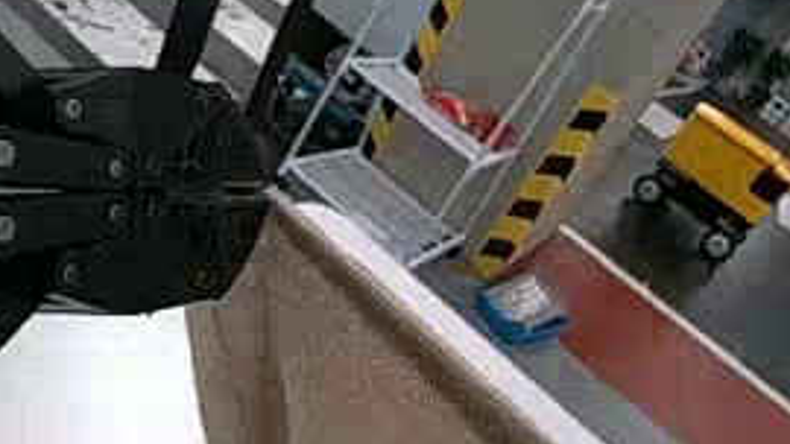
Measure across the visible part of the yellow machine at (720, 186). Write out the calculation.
Real size: about 67.1 cm
Opposite edges: (669, 146), (758, 217)
Apparent size = sqrt((758 - 669)^2 + (217 - 146)^2) = 114 px
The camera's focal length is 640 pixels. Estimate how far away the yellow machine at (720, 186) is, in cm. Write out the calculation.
Depth = focal length * real size / apparent size = 640 * 67.1 / 114 = 376.7 cm
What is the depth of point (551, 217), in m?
2.52
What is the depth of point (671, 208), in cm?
448.2
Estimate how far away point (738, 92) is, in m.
7.69
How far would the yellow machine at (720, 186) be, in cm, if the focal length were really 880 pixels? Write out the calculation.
Depth = focal length * real size / apparent size = 880 * 67.1 / 114 = 518.0 cm
